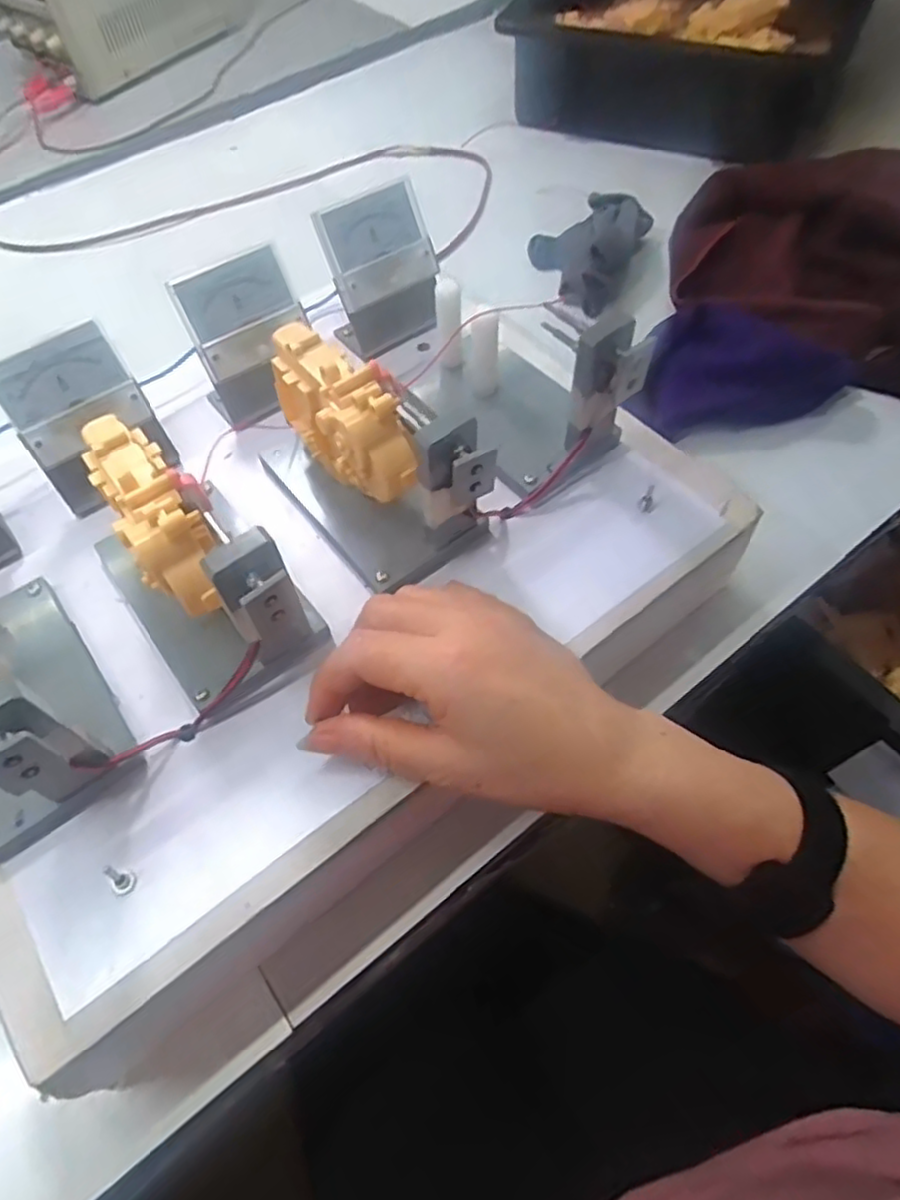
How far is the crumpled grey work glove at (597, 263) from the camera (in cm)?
57.0
